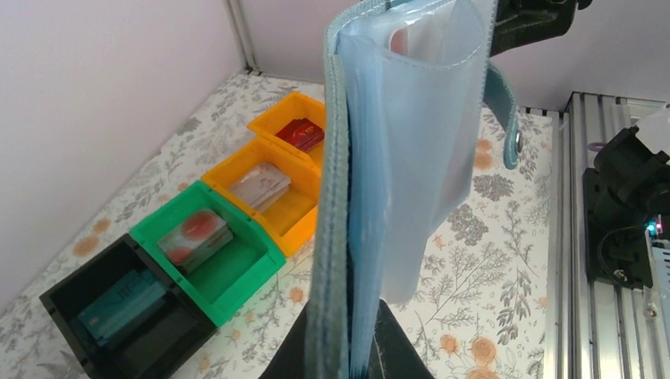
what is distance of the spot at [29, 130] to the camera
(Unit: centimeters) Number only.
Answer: 53.7
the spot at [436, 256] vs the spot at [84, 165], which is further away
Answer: spot at [84, 165]
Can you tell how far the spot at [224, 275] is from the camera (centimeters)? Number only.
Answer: 55.9
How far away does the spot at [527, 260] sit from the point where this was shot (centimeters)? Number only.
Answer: 52.4
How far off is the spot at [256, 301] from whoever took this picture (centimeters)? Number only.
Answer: 52.9
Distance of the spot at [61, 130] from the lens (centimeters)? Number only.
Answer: 57.8
